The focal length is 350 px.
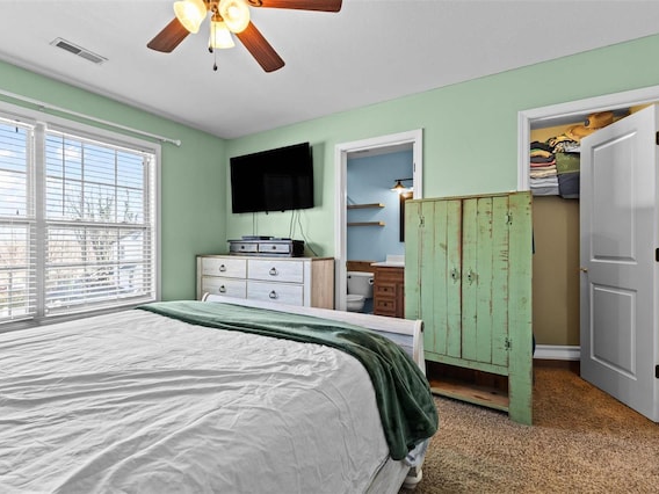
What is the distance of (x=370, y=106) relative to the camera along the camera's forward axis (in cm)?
336

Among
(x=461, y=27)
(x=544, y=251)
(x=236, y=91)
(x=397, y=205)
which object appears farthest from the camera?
(x=397, y=205)

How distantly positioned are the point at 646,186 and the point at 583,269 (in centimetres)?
93

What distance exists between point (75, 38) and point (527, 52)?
10.1 feet

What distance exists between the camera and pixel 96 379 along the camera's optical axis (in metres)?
1.04

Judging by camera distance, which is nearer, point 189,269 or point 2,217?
point 2,217

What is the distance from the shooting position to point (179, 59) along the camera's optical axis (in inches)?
97.1

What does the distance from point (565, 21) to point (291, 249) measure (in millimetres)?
2577

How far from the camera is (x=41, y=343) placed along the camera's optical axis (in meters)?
1.40

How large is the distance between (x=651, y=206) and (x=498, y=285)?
115 cm

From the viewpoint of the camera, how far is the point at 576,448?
2.02 m

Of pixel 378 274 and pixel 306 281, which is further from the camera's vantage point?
pixel 378 274

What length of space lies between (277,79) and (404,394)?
2.51m

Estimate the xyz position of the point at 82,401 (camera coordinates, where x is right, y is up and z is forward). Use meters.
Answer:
(-0.66, -0.41, 0.90)

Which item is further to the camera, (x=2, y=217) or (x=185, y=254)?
(x=185, y=254)

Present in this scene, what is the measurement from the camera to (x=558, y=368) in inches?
136

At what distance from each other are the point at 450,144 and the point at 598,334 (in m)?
1.96

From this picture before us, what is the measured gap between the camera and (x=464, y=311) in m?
2.43

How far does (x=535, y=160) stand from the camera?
3592 mm

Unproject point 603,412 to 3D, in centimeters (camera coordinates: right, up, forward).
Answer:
(188, -113, 248)

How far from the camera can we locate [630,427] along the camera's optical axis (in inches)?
89.5

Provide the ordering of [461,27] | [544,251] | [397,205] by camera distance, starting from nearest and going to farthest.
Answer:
[461,27] < [544,251] < [397,205]

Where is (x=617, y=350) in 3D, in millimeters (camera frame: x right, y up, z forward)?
(2140, -773, 2695)
